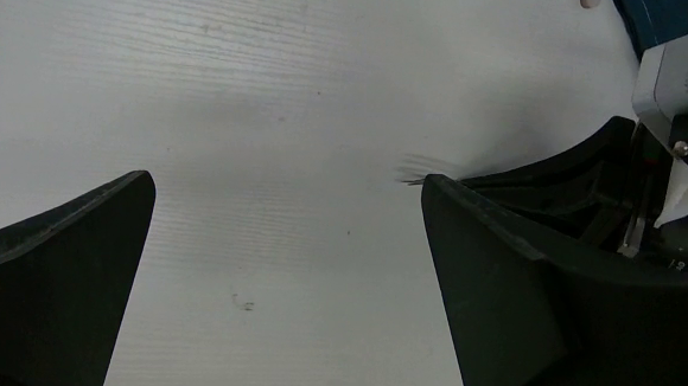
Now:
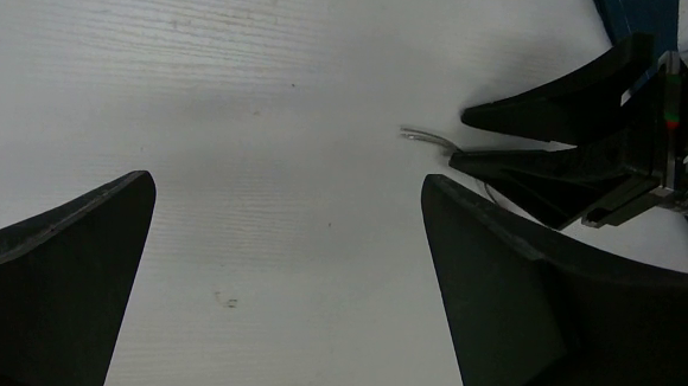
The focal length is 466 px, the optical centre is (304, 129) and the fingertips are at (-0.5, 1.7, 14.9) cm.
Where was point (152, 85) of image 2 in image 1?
[181, 88]
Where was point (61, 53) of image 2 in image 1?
[95, 53]
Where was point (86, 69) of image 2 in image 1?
[118, 69]
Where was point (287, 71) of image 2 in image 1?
[313, 79]
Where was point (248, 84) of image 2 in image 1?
[274, 90]
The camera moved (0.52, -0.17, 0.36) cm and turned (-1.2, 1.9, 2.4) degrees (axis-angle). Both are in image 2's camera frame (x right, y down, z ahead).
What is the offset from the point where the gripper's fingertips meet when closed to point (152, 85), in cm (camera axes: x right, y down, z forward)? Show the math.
Match in image 1: (181, 88)
Lens distortion: small
Without the rotation = (181, 88) rotated by (1.2, -1.9, -2.4) degrees = (162, 83)
Disparity in x = 162 - 152 = 10 px
Pixels from centre = 162 - 304 = -142 px
Depth = (focal length * move right - pixels from centre * move ahead) / disparity = (466 * 0.52 - (-142) * 0.36) / 10 = (242.32 - (-51.12)) / 10 = 293.44 / 10 = 29.3 cm
Right of the camera = (x - centre x) * depth / focal length = (152 - 304) * 29.3 / 466 = -9.6 cm
Down from the camera = (y - centre y) * depth / focal length = (85 - 129) * 29.3 / 466 = -2.8 cm
Offset = (right, down, depth) - fingertips = (-9.6, -2.8, 29.3) - (-0.5, 1.7, 14.9) = (-9.1, -4.5, 14.4) cm
Would the fingertips close on that exact spot? no
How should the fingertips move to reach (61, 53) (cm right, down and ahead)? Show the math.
Match in image 1: (95, 53)
Lens distortion: small, but the point shifts too little to triangulate reliably
Depth: about 27.3 cm
Right of the camera: about -14.5 cm
Down from the camera: about -4.5 cm
Offset = (right, down, depth) - fingertips = (-14.5, -4.5, 27.3) - (-0.5, 1.7, 14.9) = (-14.0, -6.2, 12.4) cm
Would the fingertips close on that exact spot? no
